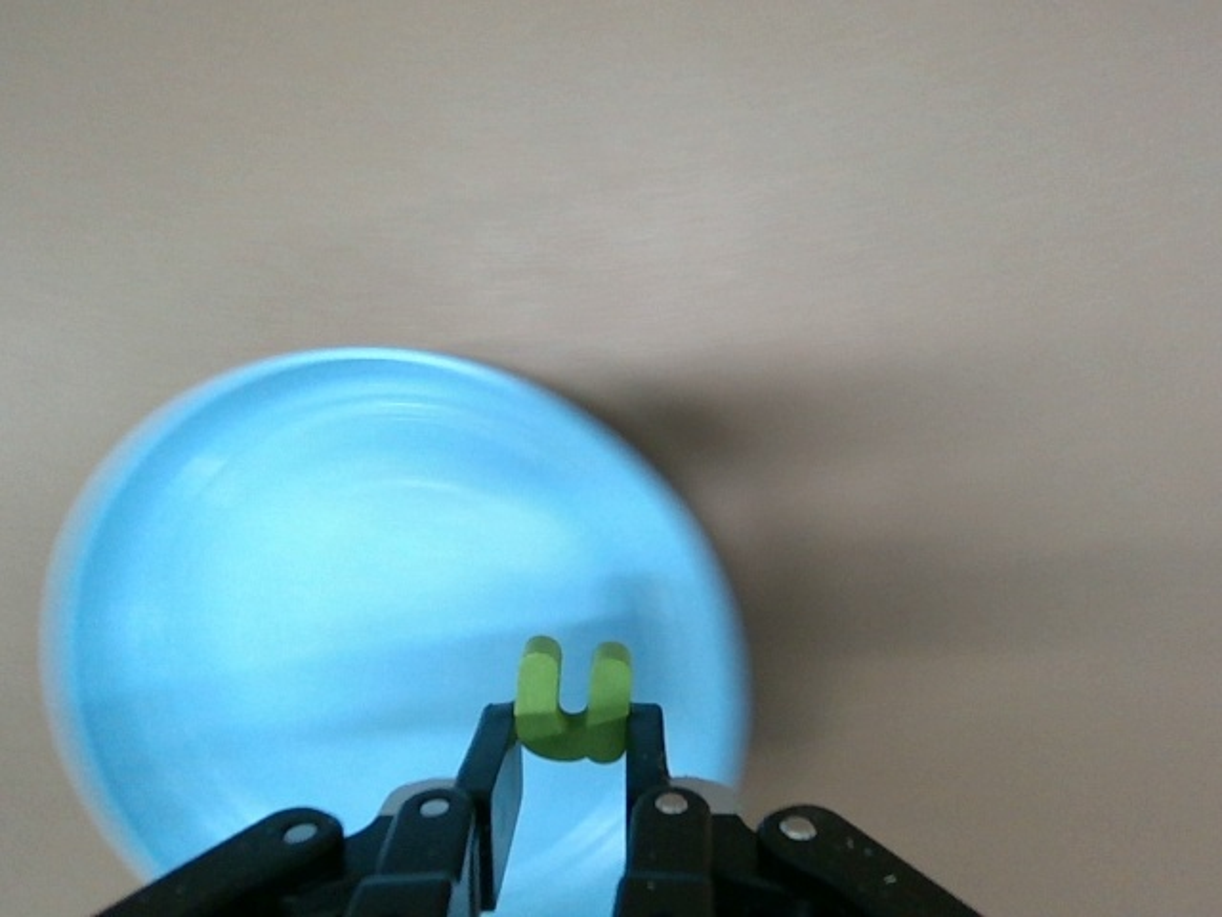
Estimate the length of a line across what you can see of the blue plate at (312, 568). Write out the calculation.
True span ≈ 19.9 cm
Opposite edges: (46, 642), (701, 537)
Apparent span = sqrt((701 - 46)^2 + (642 - 537)^2) = 663 px
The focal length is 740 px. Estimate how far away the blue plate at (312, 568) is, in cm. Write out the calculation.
Distance from the camera = focal length * true span / apparent span = 740 * 19.9 / 663 = 22.2 cm
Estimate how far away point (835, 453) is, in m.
0.21
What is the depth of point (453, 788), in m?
0.12
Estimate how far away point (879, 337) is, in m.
0.20
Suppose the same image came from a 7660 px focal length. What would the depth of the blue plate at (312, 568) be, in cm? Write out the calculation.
Distance from the camera = focal length * true span / apparent span = 7660 * 19.9 / 663 = 229.9 cm
